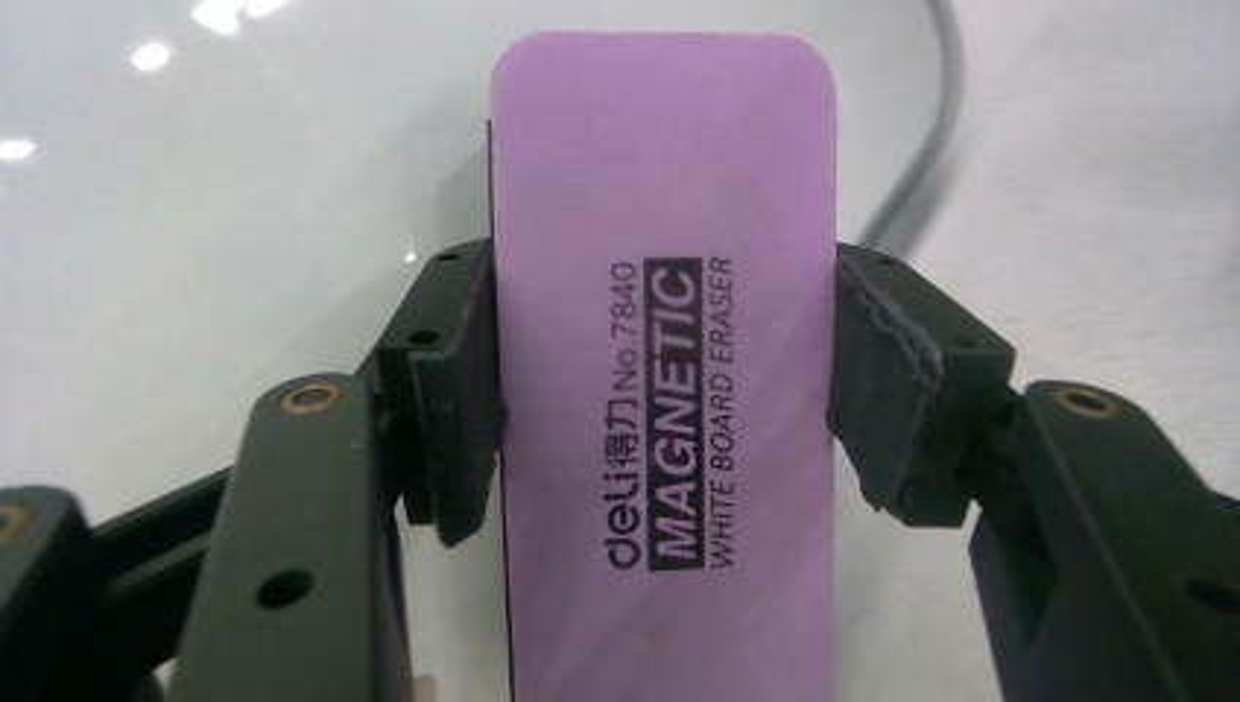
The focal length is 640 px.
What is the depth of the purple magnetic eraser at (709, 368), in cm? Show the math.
True span ≈ 4.9 cm
Opposite edges: (504, 368), (829, 368)
Span in the image = 829 - 504 = 325 px
Depth = focal length × true span / span in the image = 640 × 4.9 / 325 = 9.6 cm
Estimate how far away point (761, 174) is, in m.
0.092
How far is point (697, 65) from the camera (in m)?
0.089
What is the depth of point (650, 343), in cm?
9.3
